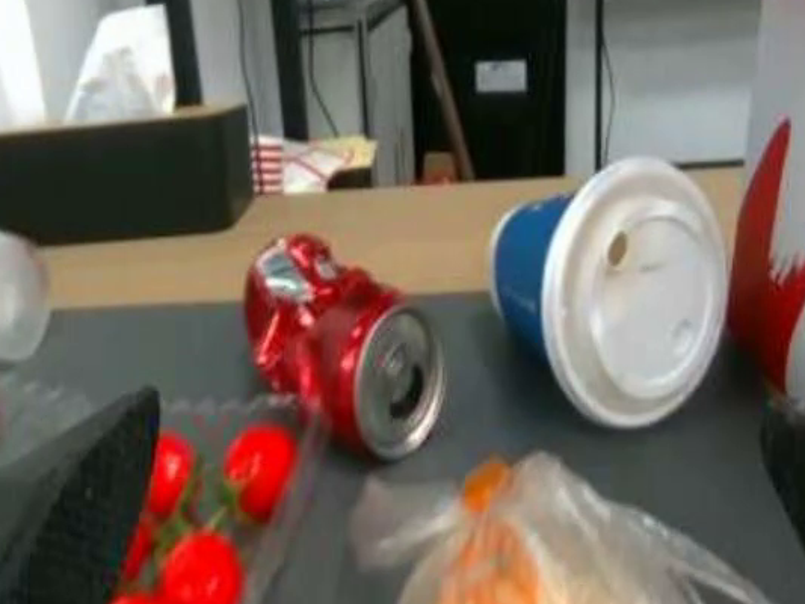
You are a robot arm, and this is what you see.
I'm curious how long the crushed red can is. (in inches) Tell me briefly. The object referred to as the crushed red can is roughly 5.0 inches long.
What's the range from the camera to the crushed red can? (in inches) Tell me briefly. The estimated depth of the crushed red can from the camera is 12.7 inches.
